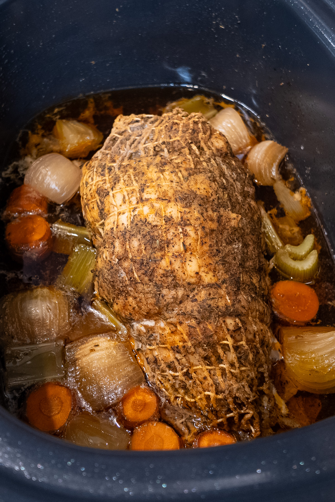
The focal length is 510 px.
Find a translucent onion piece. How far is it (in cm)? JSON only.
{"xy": [102, 370], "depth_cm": 32.2}
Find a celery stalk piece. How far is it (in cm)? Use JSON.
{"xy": [33, 364], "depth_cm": 32.7}
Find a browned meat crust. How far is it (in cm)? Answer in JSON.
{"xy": [184, 267], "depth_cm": 29.3}
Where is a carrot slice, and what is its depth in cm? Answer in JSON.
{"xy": [49, 406], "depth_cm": 31.1}
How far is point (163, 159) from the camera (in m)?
0.315
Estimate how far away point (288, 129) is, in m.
0.413
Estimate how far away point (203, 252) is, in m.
0.296
